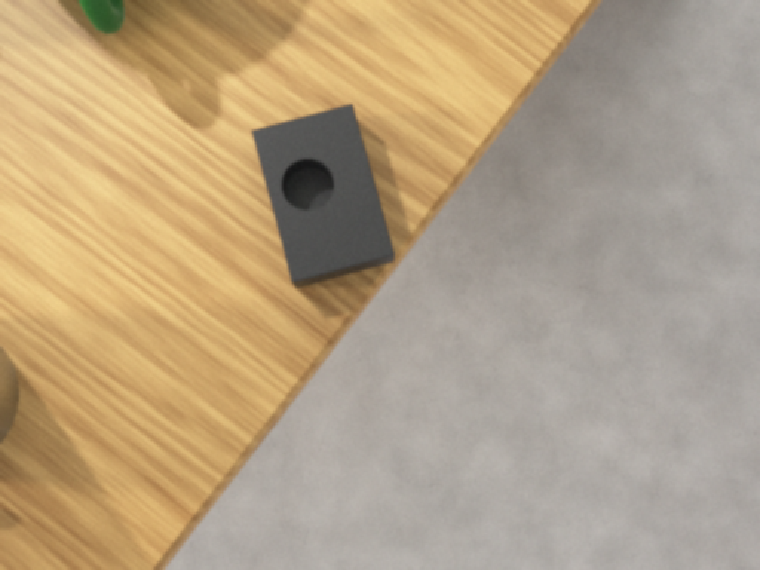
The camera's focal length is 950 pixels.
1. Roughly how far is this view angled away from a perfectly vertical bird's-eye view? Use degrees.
7
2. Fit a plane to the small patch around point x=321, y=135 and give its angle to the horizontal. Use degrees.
0
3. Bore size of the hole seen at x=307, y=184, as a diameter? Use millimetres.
21
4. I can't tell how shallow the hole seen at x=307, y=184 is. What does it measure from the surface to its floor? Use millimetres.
16
